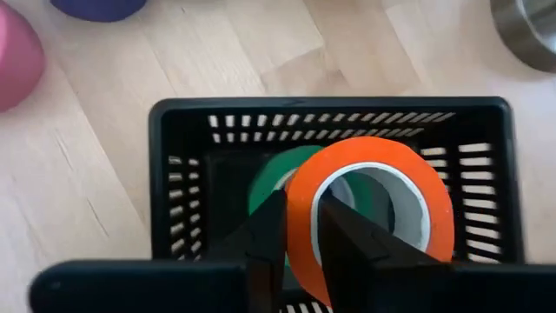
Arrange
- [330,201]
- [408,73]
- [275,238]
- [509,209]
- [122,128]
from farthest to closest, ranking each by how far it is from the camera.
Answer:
[408,73], [122,128], [509,209], [330,201], [275,238]

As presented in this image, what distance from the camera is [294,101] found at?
109mm

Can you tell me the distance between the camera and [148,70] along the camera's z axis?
0.153 meters

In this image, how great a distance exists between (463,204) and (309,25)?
5.22 inches

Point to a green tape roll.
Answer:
[270, 182]

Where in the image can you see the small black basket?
(174,117)

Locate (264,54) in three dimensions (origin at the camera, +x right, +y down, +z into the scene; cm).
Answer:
(-0.7, -6.0, 16.5)

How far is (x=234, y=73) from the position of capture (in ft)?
0.528

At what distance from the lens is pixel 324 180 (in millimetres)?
100

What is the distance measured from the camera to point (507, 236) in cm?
12.6

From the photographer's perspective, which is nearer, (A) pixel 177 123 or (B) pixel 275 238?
(B) pixel 275 238

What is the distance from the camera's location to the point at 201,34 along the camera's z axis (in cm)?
15.9

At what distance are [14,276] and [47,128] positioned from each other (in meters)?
0.073

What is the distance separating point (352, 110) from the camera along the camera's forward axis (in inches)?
4.61

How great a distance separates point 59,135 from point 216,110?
0.097 metres

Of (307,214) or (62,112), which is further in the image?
(62,112)

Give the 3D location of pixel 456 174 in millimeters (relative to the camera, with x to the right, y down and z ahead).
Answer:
(94, 9, 147)

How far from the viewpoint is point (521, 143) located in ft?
0.629

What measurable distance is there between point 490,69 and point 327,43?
117mm
